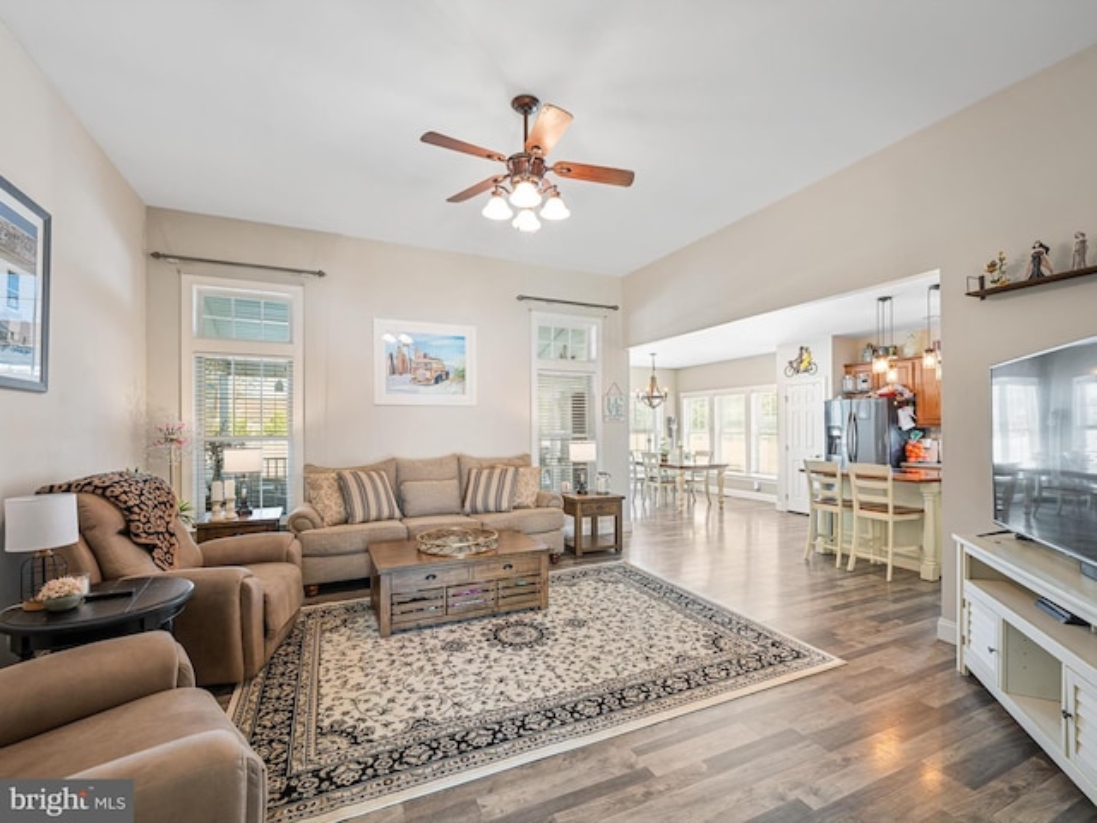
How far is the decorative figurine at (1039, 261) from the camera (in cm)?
266.0
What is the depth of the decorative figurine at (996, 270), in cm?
286.6
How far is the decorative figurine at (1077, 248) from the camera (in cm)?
252.1
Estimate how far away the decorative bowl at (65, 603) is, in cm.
198.5
